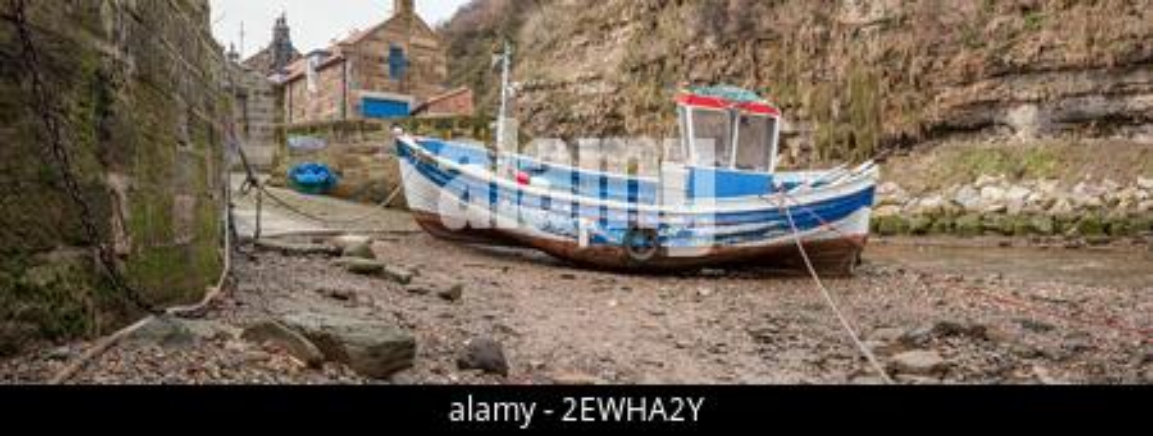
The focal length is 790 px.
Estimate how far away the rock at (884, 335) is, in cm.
635.5
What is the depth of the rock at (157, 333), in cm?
357.9
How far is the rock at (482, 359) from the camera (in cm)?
437.9
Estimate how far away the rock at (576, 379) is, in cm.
445.5
